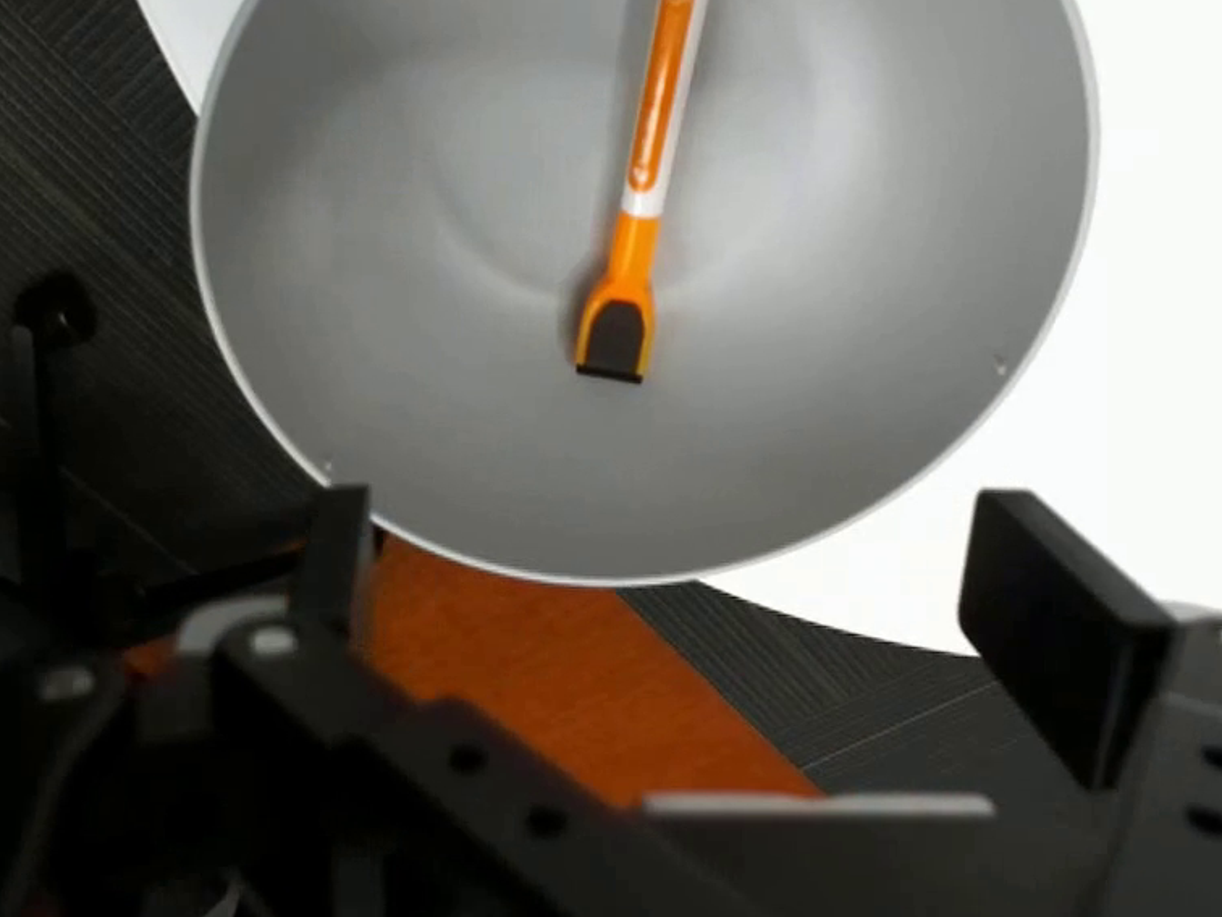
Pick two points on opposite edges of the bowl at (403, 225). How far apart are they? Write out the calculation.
Actual span ~ 17.2 cm
Edge pixels: (191, 201), (1093, 201)
Span in the image = 1093 - 191 = 902 px
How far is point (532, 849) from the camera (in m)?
0.082
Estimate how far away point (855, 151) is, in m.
0.277
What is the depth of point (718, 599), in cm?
135.3
